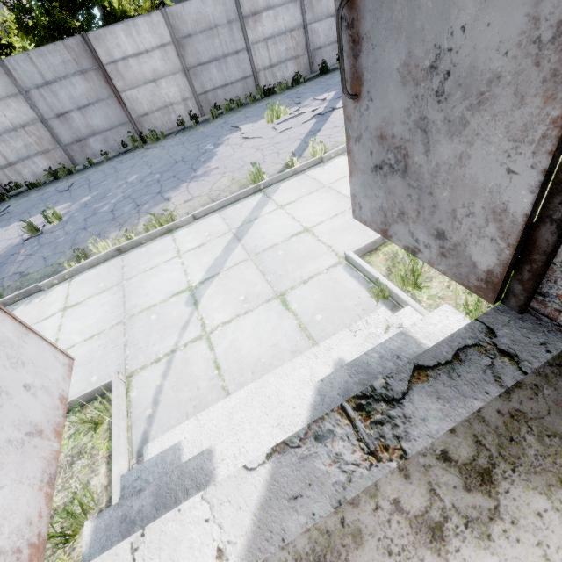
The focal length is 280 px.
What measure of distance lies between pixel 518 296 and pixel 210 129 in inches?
477

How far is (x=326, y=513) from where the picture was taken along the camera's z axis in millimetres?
1006

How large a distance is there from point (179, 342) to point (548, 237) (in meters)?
3.36

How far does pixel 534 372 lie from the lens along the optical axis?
1161mm

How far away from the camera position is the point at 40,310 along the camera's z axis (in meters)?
4.69

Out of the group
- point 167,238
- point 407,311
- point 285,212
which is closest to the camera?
point 407,311

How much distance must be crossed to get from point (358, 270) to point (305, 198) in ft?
7.43

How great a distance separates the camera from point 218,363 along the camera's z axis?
10.0ft

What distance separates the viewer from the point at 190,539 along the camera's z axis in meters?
1.05

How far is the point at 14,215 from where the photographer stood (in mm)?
9188

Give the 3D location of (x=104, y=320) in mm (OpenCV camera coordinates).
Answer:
(-2570, 568, 4082)

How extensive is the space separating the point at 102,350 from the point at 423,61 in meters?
4.22

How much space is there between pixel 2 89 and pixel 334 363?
14.9 metres

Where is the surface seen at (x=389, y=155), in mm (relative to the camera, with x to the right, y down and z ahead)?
(610, -704, 1580)

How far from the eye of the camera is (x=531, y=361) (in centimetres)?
119

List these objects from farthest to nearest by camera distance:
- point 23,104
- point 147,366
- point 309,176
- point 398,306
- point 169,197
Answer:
point 23,104 > point 169,197 > point 309,176 > point 147,366 > point 398,306

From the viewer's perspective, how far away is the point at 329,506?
102cm

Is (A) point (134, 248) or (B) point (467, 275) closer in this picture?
(B) point (467, 275)

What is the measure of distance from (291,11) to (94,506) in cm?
1679

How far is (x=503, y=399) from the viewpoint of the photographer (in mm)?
1120

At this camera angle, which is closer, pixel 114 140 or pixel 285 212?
pixel 285 212

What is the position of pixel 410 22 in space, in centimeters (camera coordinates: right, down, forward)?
(52, -104, 113)

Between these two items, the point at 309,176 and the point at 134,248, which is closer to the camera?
the point at 134,248
